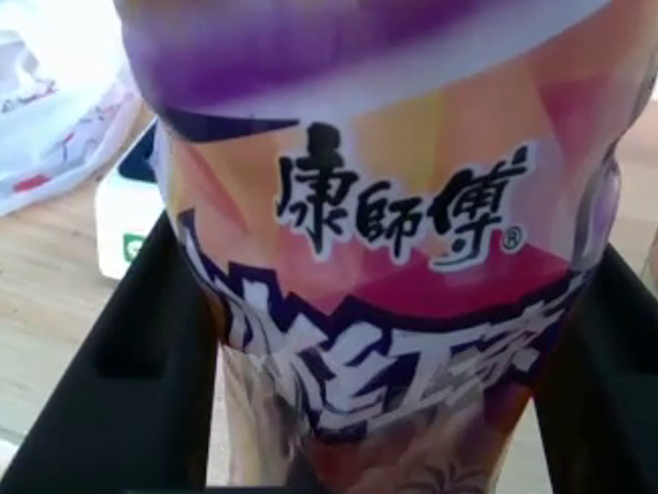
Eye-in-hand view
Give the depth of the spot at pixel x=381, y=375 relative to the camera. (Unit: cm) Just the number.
8.3

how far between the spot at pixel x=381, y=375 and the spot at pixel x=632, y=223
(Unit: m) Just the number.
0.382

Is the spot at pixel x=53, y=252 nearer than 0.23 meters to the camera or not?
no

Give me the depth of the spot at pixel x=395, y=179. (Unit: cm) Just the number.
6.5

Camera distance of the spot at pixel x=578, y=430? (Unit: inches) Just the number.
3.5

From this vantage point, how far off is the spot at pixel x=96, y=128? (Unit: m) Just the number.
0.424

